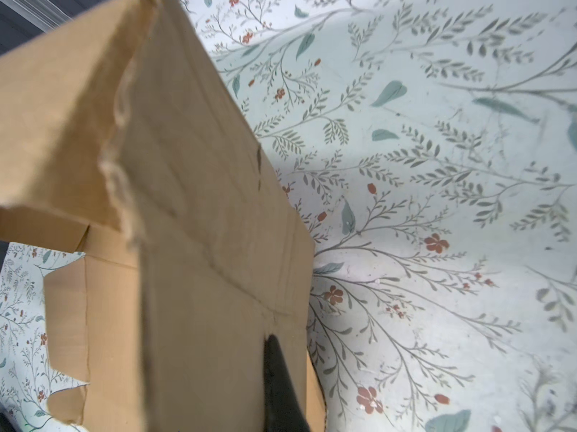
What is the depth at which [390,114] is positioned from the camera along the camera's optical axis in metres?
0.23

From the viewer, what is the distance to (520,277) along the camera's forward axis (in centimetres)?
18.5

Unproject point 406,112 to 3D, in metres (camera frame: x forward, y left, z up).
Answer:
(0.230, -0.104, 0.088)

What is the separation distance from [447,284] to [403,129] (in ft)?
0.41

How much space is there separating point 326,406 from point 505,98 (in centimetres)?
27.2

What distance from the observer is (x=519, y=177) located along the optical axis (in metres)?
0.20

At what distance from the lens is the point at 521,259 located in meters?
0.19

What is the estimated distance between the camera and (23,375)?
0.37 metres

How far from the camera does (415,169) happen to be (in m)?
0.22

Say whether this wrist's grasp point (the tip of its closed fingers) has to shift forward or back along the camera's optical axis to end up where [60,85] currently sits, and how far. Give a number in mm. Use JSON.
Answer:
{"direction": "back", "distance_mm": 50}

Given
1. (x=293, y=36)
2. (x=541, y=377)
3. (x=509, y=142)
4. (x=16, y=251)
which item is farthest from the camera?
(x=16, y=251)

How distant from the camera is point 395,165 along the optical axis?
0.23 m

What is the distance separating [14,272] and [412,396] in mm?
698

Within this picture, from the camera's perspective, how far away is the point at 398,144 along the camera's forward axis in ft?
0.75

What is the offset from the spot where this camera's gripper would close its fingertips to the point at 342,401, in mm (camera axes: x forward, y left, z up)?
(113, -55, -94)

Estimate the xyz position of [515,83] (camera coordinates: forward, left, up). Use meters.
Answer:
(0.206, -0.173, 0.096)

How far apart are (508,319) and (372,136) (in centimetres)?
16.2

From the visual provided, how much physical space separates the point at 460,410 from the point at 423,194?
0.476 feet

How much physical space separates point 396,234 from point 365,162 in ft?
0.22

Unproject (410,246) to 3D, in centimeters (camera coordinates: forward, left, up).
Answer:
(21.1, -9.8, -2.3)

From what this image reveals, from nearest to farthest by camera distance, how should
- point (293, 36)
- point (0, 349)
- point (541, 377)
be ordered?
point (541, 377), point (293, 36), point (0, 349)

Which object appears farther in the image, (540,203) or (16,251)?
(16,251)

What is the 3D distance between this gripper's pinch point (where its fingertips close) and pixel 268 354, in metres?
0.01

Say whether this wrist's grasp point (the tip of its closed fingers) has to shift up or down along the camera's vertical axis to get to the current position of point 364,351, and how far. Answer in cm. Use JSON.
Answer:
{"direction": "down", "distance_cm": 5.5}

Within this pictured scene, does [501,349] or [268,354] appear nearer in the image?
[268,354]

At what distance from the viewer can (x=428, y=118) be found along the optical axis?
223mm
